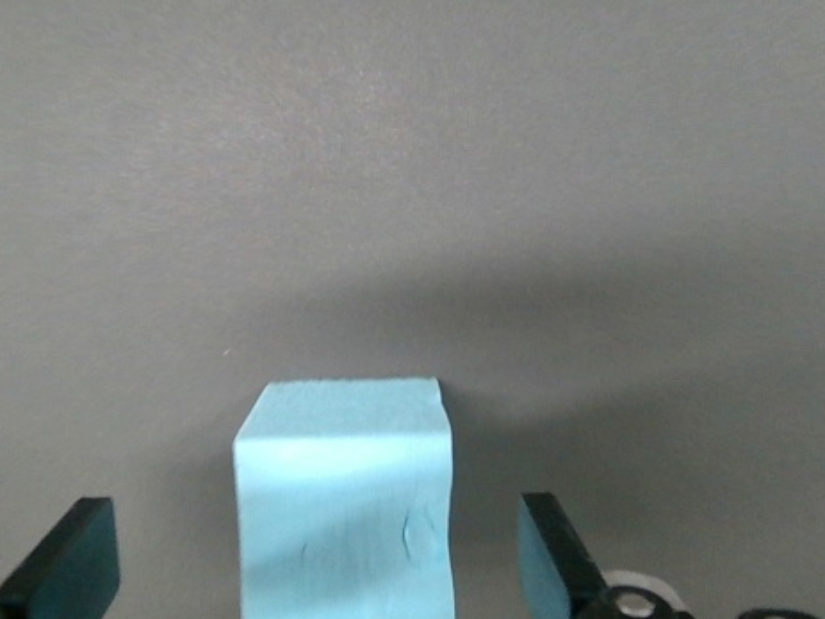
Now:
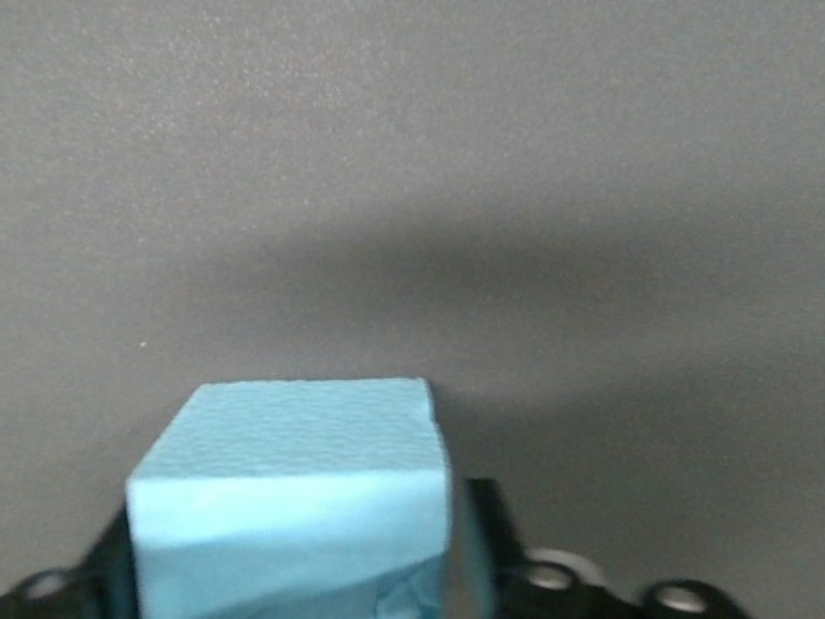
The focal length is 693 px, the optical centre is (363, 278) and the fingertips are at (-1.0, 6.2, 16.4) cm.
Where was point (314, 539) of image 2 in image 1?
[360, 481]
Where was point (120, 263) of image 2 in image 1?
[209, 291]
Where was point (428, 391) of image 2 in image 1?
[439, 387]
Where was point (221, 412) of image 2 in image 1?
[287, 401]
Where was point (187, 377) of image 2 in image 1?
[259, 377]
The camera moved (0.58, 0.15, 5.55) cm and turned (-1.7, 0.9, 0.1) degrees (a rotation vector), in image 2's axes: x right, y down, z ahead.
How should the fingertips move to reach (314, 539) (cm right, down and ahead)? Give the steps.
Same point in image 1: (360, 481)
Lens distortion: small
With the camera's turn undone = (360, 481) rotated by (1.7, -0.9, -0.1) degrees = (350, 459)
Shift in y = 459 - 539 = -80 px
Pixels from centre = 459 - 278 = 181 px
Depth = (focal length * move down - pixels from centre * move ahead) / shift = (693 * 0.15 - 181 * 5.55) / (-80) = (103.95 - 1004.55) / (-80) = -900.6 / (-80) = 11.3 cm
Right of the camera = (x - centre x) * depth / focal length = (314 - 363) * 11.3 / 693 = -0.8 cm
Down from the camera = (y - centre y) * depth / focal length = (539 - 278) * 11.3 / 693 = 4.3 cm
Offset = (right, down, depth) - fingertips = (-0.8, 4.3, 11.3) - (-1.0, 6.2, 16.4) = (0.2, -1.9, -5.1) cm
Between the fingers? no
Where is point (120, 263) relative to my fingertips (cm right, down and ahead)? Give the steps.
Same point in image 1: (209, 291)
Lens distortion: small
With the camera's turn undone = (209, 291) rotated by (1.7, -0.9, -0.1) degrees = (198, 271)
Shift in x = 198 - 120 = 78 px
Pixels from centre = 198 - 363 = -165 px
Depth = (focal length * move right - pixels from centre * move ahead) / shift = (693 * 0.58 - (-165) * 5.55) / 78 = (401.94 - (-915.75)) / 78 = 1317.69 / 78 = 16.9 cm
Right of the camera = (x - centre x) * depth / focal length = (120 - 363) * 16.9 / 693 = -5.9 cm
Down from the camera = (y - centre y) * depth / focal length = (263 - 278) * 16.9 / 693 = -0.4 cm
Offset = (right, down, depth) - fingertips = (-5.9, -0.4, 16.9) - (-1.0, 6.2, 16.4) = (-4.9, -6.6, 0.5) cm
Between the fingers? no
